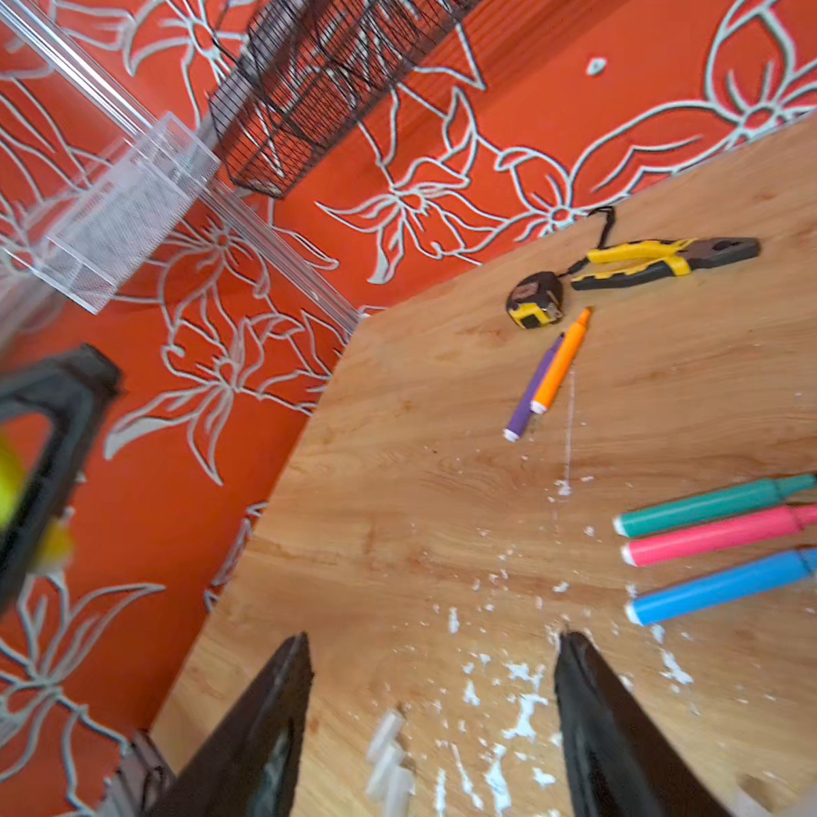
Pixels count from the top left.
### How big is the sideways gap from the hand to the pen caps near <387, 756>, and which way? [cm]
left: 3.3

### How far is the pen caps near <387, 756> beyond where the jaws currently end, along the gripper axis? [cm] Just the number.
13.5

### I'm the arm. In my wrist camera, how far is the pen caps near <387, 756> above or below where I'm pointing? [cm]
down: 30.2

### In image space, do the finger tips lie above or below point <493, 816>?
above

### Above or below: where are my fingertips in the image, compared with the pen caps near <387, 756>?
above

